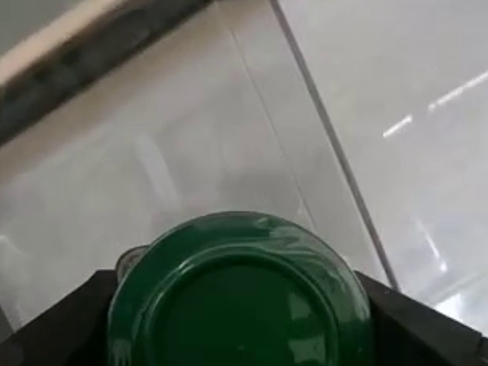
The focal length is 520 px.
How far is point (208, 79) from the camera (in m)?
0.263
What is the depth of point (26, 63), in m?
0.268
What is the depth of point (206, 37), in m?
0.264
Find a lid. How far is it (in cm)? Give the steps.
Position in the image: (240, 328)
Opposite edges: (110, 350), (371, 346)
Size in the image = √((371 - 110)² + (350 - 346)²) = 261 px
Real size ≈ 4.1 cm
Distance = focal length × real size / size in the image = 520 × 4.1 / 261 = 8.2 cm
